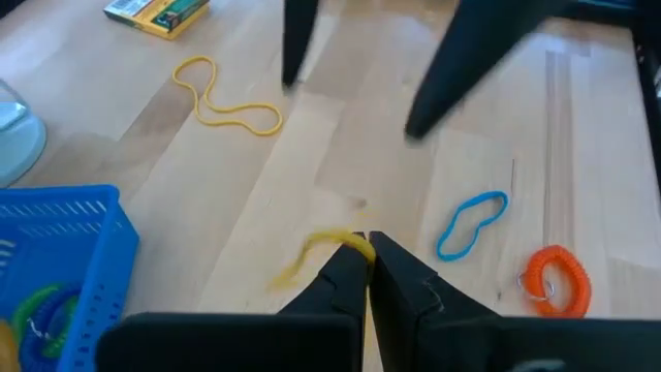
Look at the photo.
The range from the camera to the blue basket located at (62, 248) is 25.4 centimeters.
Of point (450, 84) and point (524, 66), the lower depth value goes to point (450, 84).
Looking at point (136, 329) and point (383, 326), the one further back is point (383, 326).
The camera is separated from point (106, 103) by 33.1 centimeters.
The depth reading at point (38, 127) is 30.6 centimeters.
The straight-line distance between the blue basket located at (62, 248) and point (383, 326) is 28.0 centimeters.
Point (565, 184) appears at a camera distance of 28.4 centimeters.
